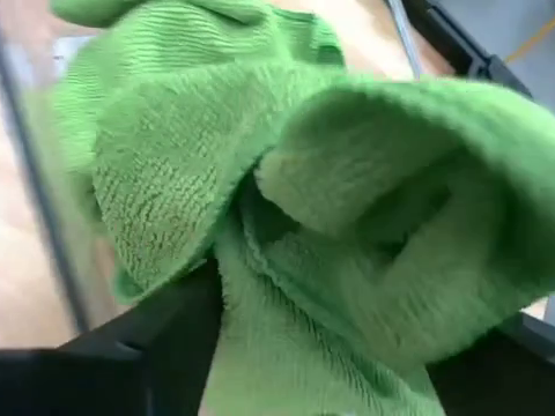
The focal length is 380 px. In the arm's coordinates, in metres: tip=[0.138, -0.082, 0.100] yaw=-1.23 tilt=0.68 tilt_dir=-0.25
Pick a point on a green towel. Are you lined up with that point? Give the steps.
Green towel: at (394, 206)
Spot straight below the gripper: (320, 273)
Offset right in the image: about -0.007 m (as if seen from straight overhead; perspective puts the point's pixel right of the landing spot)
Offset up in the image: about 0.012 m
Image right, in the arm's axes = (cos(yaw), sin(yaw)) = (cos(-1.23), sin(-1.23)) = (0.334, -0.942)
Image up, in the arm's axes = (-sin(yaw), cos(yaw)) = (0.942, 0.334)
Move = offset right * image right + offset up * image up = -0.007 * (0.334, -0.942) + 0.012 * (0.942, 0.334) = (0.009, 0.011) m
Goal = tip + move = (0.138, -0.082) + (0.009, 0.011) = (0.147, -0.071) m
Length of the move = sqrt(0.009^2 + 0.011^2) = 0.014 m
Lined up (within 0.02 m)? 0.014 < 0.02, so yes
